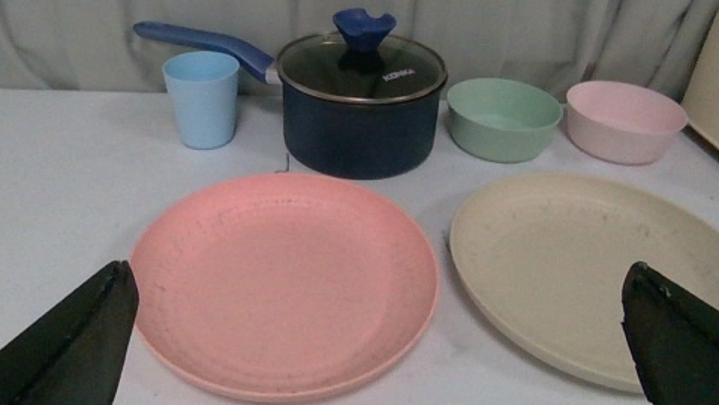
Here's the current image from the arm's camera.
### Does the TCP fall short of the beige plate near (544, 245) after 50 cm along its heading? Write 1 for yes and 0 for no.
0

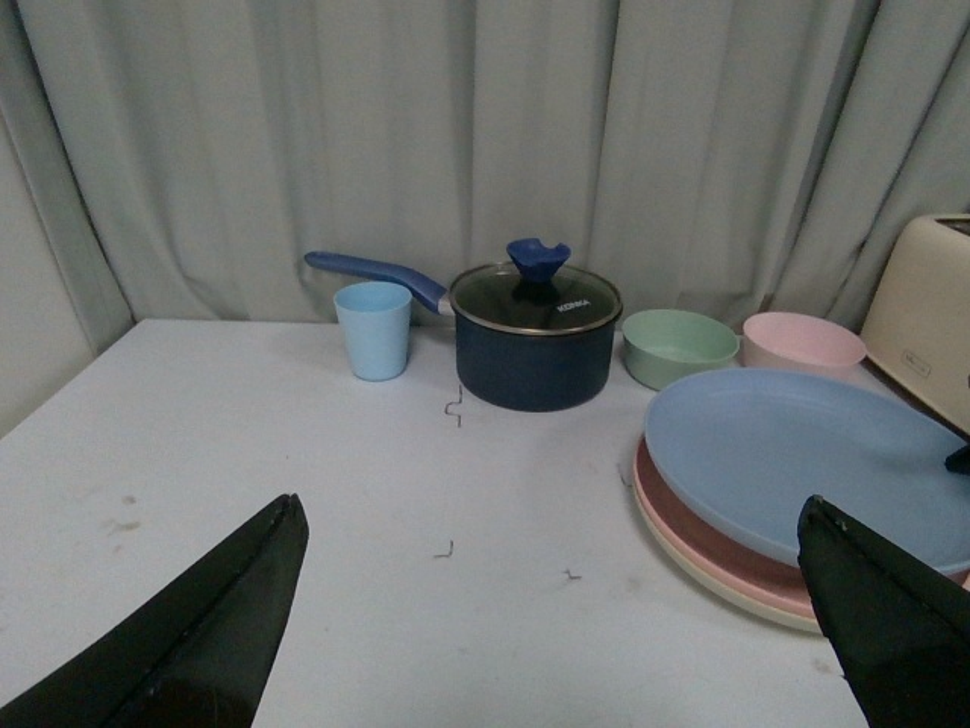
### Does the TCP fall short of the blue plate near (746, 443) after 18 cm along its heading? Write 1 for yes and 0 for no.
1

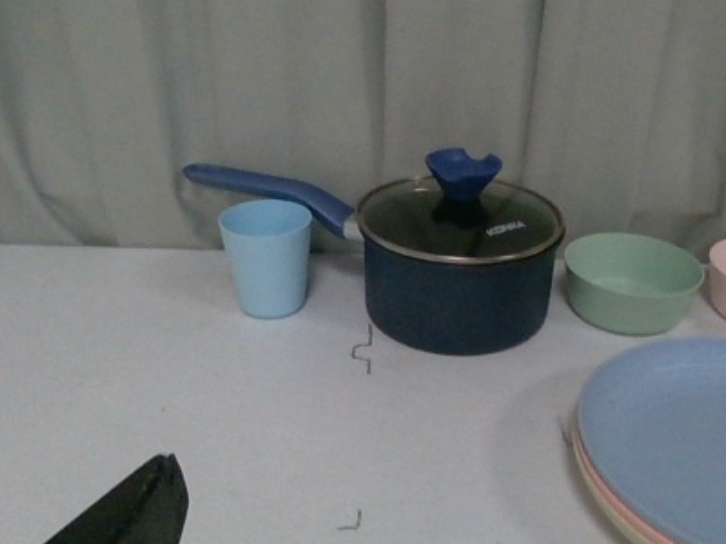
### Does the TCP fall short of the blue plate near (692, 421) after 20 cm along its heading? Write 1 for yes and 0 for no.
1

